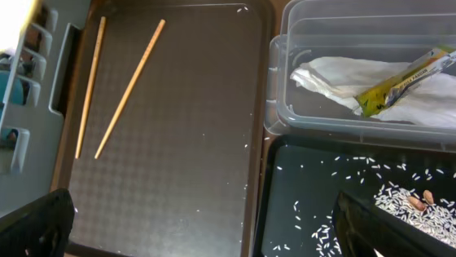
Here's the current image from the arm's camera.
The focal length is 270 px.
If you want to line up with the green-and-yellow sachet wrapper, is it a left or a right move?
right
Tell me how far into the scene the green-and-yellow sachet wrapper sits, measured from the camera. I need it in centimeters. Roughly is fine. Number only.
29
